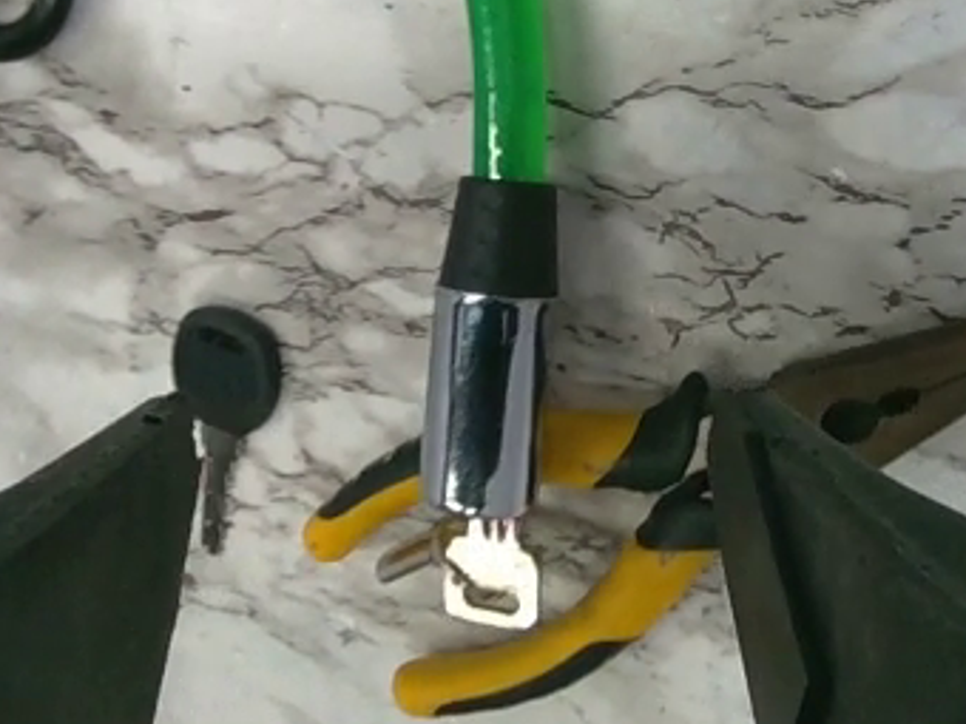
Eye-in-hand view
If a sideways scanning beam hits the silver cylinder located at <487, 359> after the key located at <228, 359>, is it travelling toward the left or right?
Right.
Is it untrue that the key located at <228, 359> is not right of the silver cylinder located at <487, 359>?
No.
